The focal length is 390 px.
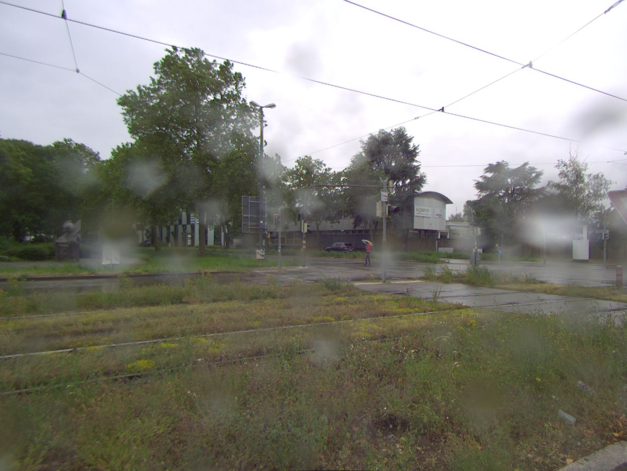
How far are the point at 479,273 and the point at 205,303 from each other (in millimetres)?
11113

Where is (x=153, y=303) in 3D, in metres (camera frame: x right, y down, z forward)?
(-3.67, 1.49, 9.12)

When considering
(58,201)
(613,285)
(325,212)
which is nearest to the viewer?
(613,285)

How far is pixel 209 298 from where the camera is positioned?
9.52 meters

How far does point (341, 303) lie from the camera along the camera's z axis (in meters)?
8.57

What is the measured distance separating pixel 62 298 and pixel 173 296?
2.23 metres

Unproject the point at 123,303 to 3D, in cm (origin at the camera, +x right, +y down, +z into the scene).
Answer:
(-426, 147, 896)

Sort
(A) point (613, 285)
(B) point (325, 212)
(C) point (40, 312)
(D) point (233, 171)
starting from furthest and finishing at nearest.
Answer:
(B) point (325, 212), (D) point (233, 171), (A) point (613, 285), (C) point (40, 312)

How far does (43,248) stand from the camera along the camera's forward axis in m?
31.3

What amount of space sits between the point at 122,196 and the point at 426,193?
140 ft

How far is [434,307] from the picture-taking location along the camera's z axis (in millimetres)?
7939

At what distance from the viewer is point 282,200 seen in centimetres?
6728

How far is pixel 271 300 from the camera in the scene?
8.92 metres

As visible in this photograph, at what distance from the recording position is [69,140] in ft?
223

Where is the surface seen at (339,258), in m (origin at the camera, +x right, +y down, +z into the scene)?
(2.91, 2.46, 42.83)

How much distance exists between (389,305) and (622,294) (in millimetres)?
7129

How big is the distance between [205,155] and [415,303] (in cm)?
3022

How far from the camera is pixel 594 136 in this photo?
440 cm

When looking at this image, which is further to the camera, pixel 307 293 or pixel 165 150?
pixel 165 150

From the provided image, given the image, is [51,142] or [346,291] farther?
[51,142]

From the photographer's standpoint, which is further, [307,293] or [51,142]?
[51,142]

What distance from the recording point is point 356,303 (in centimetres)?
847

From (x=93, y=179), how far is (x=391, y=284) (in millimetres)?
48210
